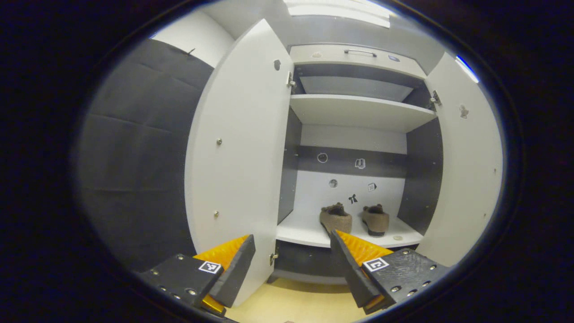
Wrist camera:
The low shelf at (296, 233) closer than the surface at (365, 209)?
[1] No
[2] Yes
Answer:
2
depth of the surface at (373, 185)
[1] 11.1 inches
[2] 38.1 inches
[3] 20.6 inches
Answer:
3
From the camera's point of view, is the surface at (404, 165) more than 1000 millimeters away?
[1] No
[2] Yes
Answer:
1
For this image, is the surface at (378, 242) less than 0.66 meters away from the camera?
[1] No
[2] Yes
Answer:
2
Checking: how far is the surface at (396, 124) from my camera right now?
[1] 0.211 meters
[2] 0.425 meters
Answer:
2
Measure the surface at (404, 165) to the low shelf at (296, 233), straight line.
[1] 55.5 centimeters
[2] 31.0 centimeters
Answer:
1
